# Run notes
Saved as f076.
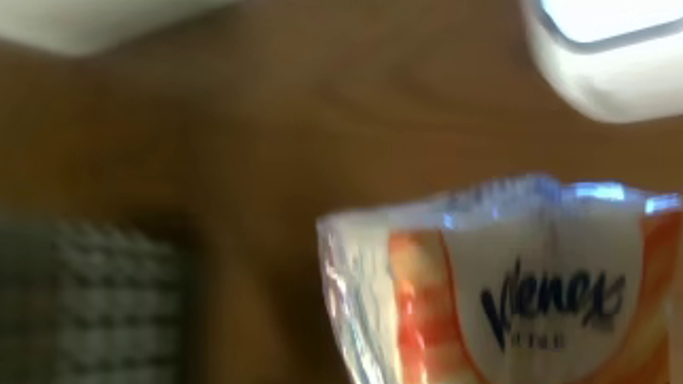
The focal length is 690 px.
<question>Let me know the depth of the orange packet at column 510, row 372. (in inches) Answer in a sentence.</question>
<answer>The picture puts the orange packet at column 510, row 372 at a depth of 3.2 in.</answer>
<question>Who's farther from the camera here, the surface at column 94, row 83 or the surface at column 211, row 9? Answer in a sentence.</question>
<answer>Given the surface at column 94, row 83 and the surface at column 211, row 9, the farther one from the lens is the surface at column 94, row 83.</answer>
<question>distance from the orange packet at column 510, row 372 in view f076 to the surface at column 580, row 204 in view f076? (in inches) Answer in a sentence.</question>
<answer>The 3D distance between the orange packet at column 510, row 372 in view f076 and the surface at column 580, row 204 in view f076 comes to 0.9 in.</answer>
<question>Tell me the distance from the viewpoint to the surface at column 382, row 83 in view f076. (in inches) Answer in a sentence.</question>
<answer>Measured from the camera, the surface at column 382, row 83 in view f076 is 21.2 in away.</answer>
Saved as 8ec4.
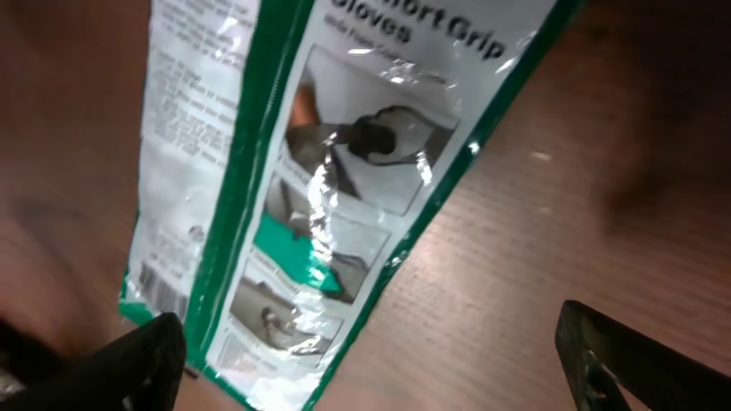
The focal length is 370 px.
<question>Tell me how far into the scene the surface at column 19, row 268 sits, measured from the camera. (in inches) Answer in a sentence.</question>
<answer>Relative to the camera, the surface at column 19, row 268 sits at a depth of 12.1 in.</answer>
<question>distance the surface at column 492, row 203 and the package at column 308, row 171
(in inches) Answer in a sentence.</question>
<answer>The distance of the surface at column 492, row 203 from the package at column 308, row 171 is about 2.5 in.</answer>
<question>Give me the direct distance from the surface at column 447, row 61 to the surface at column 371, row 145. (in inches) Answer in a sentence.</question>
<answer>The direct distance between the surface at column 447, row 61 and the surface at column 371, row 145 works out to 1.3 in.</answer>
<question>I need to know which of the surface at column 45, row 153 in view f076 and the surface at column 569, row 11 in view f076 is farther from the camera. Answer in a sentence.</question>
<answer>From the camera's viewpoint, the farther of the surface at column 45, row 153 in view f076 and the surface at column 569, row 11 in view f076 is the surface at column 45, row 153 in view f076.</answer>
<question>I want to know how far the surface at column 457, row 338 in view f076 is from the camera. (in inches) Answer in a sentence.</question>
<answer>The distance between the lens and the surface at column 457, row 338 in view f076 is 3.2 in.</answer>
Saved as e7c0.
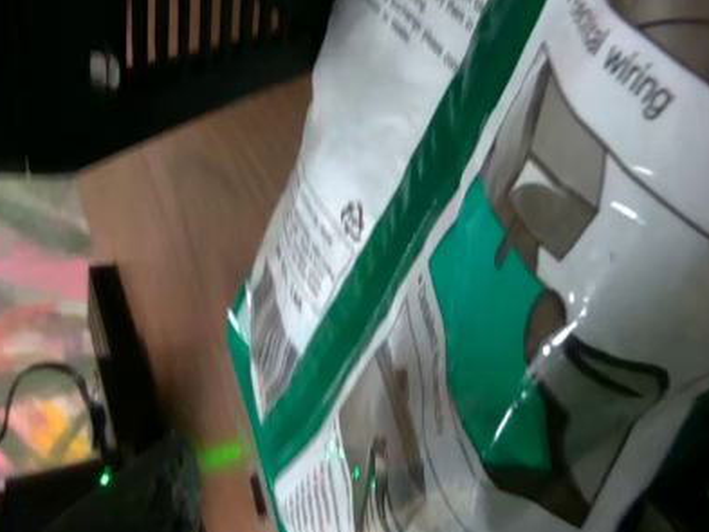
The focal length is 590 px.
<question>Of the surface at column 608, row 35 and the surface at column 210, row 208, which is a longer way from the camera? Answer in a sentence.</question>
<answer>Out of the surface at column 608, row 35 and the surface at column 210, row 208, the one further from the camera is the surface at column 210, row 208.</answer>
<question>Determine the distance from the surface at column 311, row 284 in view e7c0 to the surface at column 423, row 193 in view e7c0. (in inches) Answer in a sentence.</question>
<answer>In the real scene, the surface at column 311, row 284 in view e7c0 and the surface at column 423, row 193 in view e7c0 are separated by 1.9 in, point to point.</answer>
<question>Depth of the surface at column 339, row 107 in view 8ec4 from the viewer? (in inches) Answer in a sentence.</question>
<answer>The estimated depth of the surface at column 339, row 107 in view 8ec4 from the camera is 4.6 in.</answer>
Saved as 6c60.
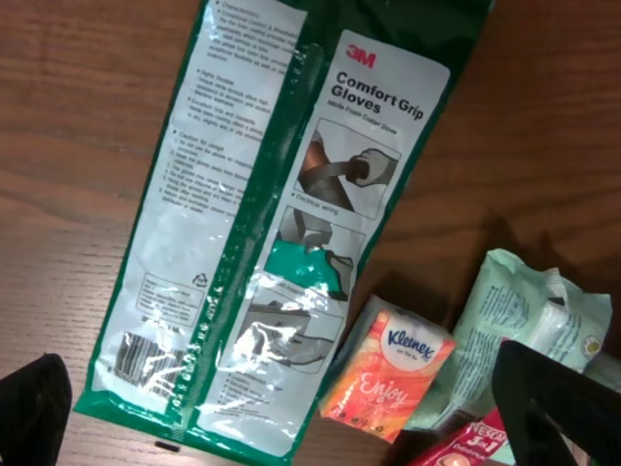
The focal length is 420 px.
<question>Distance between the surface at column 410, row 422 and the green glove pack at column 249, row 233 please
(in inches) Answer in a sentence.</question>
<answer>The estimated distance from the green glove pack at column 249, row 233 to the surface at column 410, row 422 is 6.1 in.</answer>
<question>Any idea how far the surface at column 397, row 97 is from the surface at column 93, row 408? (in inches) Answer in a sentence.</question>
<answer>The vector from the surface at column 397, row 97 to the surface at column 93, row 408 has a length of 9.9 in.</answer>
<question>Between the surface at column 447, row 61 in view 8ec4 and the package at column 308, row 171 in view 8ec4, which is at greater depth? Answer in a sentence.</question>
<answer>Comparing how far the surface at column 447, row 61 in view 8ec4 and the package at column 308, row 171 in view 8ec4 are from the camera, the farther is the package at column 308, row 171 in view 8ec4.</answer>
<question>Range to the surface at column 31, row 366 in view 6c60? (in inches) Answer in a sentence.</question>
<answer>The surface at column 31, row 366 in view 6c60 sits 3.1 in from the camera.</answer>
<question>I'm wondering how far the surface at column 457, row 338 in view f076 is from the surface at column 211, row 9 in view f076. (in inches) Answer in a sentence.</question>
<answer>The distance from the surface at column 211, row 9 in view f076 to the surface at column 457, row 338 in view f076 is 27.2 in.</answer>
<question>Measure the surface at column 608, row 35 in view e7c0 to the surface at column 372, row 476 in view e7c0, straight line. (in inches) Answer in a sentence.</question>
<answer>The distance from the surface at column 608, row 35 in view e7c0 to the surface at column 372, row 476 in view e7c0 is 3.4 in.</answer>
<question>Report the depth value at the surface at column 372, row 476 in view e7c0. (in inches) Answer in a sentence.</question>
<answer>Measured from the camera, the surface at column 372, row 476 in view e7c0 is 4.5 in away.</answer>
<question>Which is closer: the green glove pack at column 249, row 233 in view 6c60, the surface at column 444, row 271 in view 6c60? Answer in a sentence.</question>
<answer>Comparing how far the green glove pack at column 249, row 233 in view 6c60 and the surface at column 444, row 271 in view 6c60 are from the camera, the nearer is the green glove pack at column 249, row 233 in view 6c60.</answer>
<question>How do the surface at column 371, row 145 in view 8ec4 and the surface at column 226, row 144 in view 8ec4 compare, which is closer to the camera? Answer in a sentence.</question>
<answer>Between the surface at column 371, row 145 in view 8ec4 and the surface at column 226, row 144 in view 8ec4, the one more in the foreground is the surface at column 371, row 145 in view 8ec4.</answer>
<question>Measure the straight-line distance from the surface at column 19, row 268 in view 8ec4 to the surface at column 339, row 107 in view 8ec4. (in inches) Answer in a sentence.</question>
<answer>Measured in 3D, the distance from the surface at column 19, row 268 in view 8ec4 to the surface at column 339, row 107 in view 8ec4 is 13.8 in.</answer>
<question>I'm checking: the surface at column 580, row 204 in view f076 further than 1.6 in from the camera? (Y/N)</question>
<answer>Y.</answer>
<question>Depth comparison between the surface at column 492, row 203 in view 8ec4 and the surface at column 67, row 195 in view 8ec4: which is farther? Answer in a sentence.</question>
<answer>Comparing the surface at column 492, row 203 in view 8ec4 with the surface at column 67, row 195 in view 8ec4, the object at greater depth is the surface at column 67, row 195 in view 8ec4.</answer>
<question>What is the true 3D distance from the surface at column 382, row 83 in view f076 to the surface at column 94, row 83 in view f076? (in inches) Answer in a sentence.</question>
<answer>Measured in 3D, the distance from the surface at column 382, row 83 in view f076 to the surface at column 94, row 83 in view f076 is 19.8 in.</answer>
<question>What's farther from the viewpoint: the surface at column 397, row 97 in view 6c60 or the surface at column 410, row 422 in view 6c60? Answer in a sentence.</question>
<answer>As for the surface at column 397, row 97 in view 6c60 and the surface at column 410, row 422 in view 6c60, the farther away is the surface at column 410, row 422 in view 6c60.</answer>
